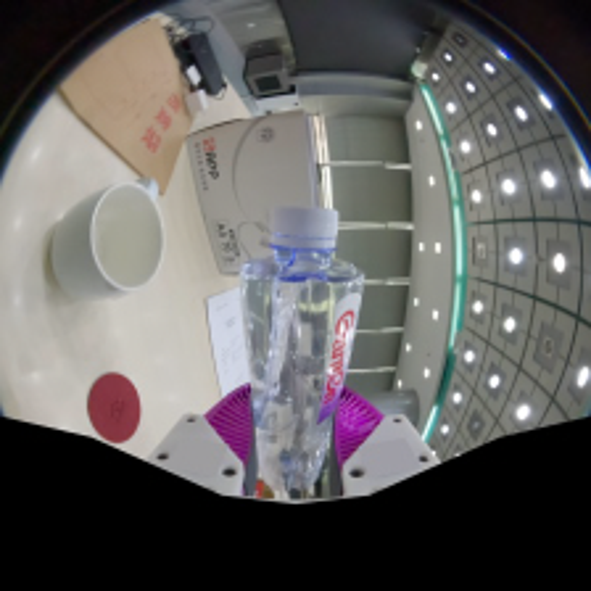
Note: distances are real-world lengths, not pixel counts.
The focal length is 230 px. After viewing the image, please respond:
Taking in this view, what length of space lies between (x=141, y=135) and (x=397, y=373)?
699.6cm

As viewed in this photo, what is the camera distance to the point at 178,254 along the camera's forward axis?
0.33 m

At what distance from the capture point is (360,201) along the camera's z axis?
4.63 m

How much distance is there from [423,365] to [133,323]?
500.3 centimetres

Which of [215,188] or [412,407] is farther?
[412,407]

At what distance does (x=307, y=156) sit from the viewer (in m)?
0.33

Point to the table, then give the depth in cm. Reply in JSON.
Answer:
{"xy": [159, 331], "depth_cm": 28.5}

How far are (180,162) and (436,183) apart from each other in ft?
13.61

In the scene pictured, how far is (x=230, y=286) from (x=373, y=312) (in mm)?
5463

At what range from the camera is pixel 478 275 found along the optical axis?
229.7cm

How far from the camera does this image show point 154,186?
0.534 feet

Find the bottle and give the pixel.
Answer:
[302, 344]

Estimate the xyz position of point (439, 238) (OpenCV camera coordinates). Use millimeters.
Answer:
(2462, -960, 3353)

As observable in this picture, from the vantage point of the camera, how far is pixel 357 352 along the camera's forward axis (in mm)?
6042

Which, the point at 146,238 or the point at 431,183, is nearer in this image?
the point at 146,238

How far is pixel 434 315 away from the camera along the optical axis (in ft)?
12.23

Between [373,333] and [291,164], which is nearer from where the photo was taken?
[291,164]

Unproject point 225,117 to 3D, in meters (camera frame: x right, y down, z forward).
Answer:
(-0.190, -0.472, 0.454)

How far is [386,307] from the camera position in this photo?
5484mm

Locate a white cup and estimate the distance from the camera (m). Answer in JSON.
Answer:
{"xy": [122, 238], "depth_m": 0.160}

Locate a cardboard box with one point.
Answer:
(138, 112)
